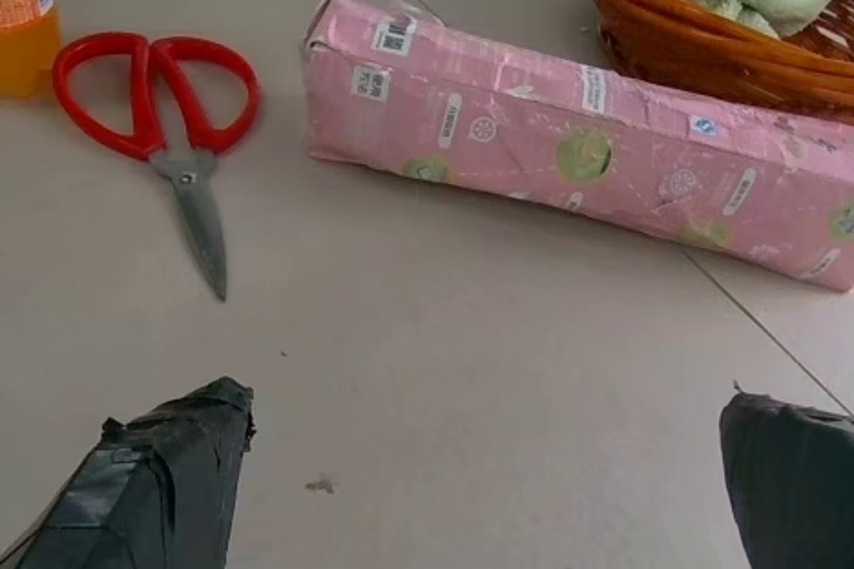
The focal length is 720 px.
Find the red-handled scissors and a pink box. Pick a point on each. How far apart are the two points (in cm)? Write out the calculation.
Red-handled scissors: at (188, 172), depth ≈ 28.6 cm
Pink box: at (805, 197), depth ≈ 28.2 cm
Offset in the image plane ≈ 24.4 cm
Depth offset = 28.6 - 28.2 = 0.4 cm
Straight-line distance = sqrt(offset in the image plane^2 + depth offset^2) = sqrt(24.4^2 + 0.4^2) = 24.4 cm
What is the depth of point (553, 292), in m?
0.289
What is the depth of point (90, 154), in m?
0.287
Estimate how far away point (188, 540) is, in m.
0.077
